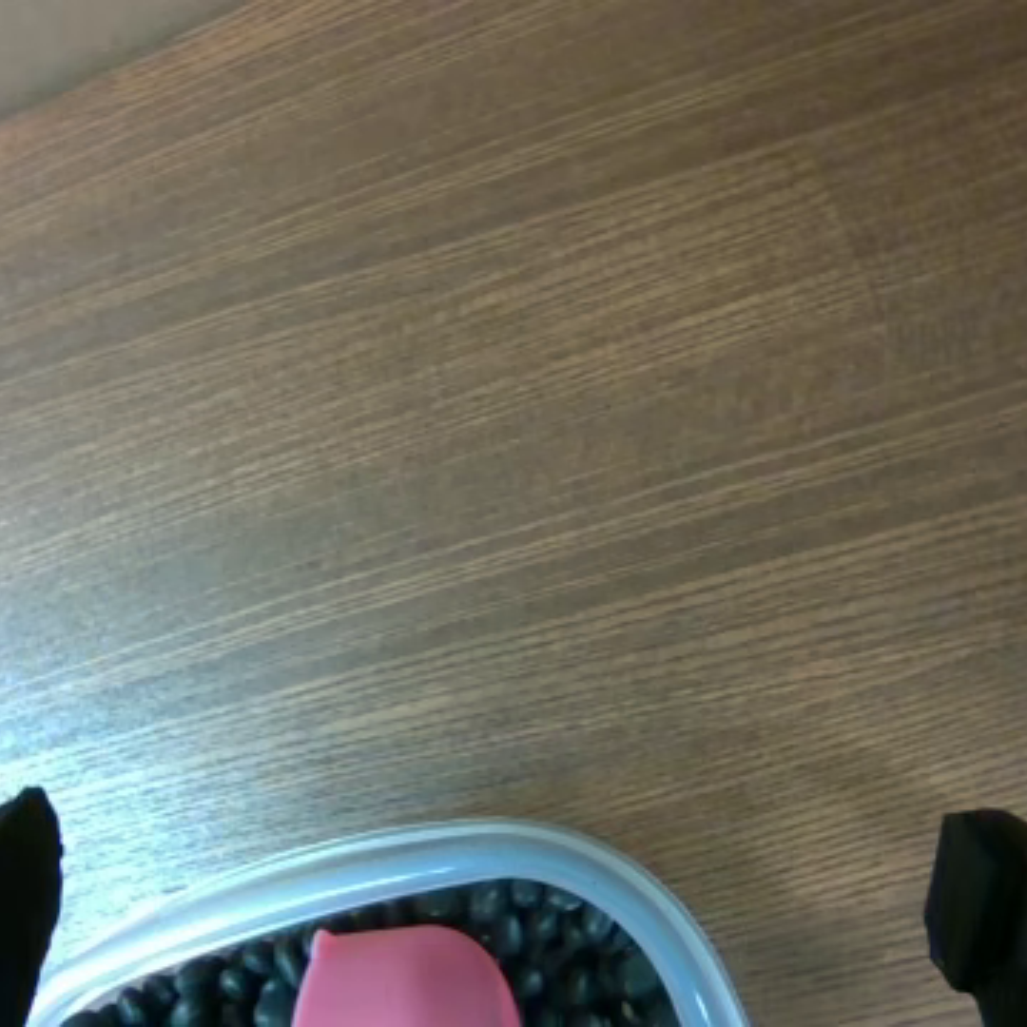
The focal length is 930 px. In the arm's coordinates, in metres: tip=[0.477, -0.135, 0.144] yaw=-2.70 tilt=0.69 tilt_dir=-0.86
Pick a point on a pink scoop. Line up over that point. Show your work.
Pink scoop: pixel (389, 979)
Going straight down, the gripper lands at: (635, 779)
Error right in the picture ≈ -0.044 m
Error up in the picture ≈ -0.037 m
Picture right, in the arm's axes = (cos(yaw), sin(yaw)) = (cos(-2.70), sin(-2.70)) = (-0.904, -0.427)
Picture up, in the arm's axes = (-sin(yaw), cos(yaw)) = (0.427, -0.904)
Move = error right × picture right + error up × picture up = -0.044 × (-0.904, -0.427) + (-0.037) × (0.427, -0.904) = (0.024, 0.052) m
New position = tip + move = (0.477, -0.135) + (0.024, 0.052) = (0.501, -0.083) m
Length of the move = √(0.024² + 0.052²) = 0.057 m
Already lined up (within 0.02 m)? 0.057 ≥ 0.02, so no
